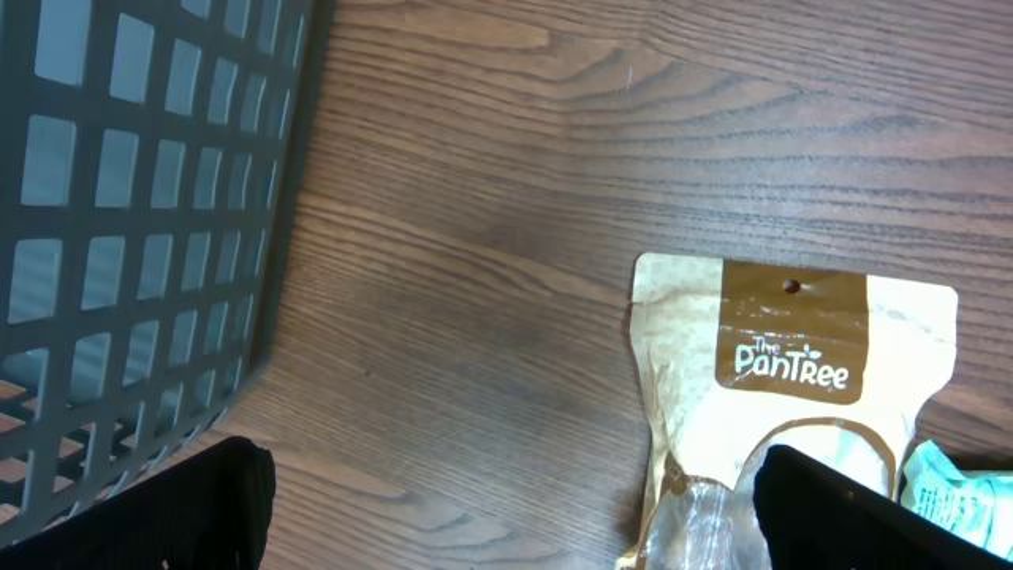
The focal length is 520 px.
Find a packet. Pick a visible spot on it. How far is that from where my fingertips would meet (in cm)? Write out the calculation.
Where the fingertips would meet: pixel (504, 468), depth ~ 9.5 cm
Packet: pixel (796, 357), depth ~ 24.6 cm
Ahead = object depth - fingertip depth = 24.6 - 9.5 = 15.1 cm
Right of the fingertips ~ 14.0 cm
Down from the fingertips ~ 0.0 cm
Distance = sqrt(ahead**2 + right**2 + down**2) = sqrt(15.1**2 + 14.0**2 + 0.0**2) = 20.6 cm
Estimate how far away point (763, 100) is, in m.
0.260
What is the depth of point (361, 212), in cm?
30.9
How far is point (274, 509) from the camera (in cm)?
34.5
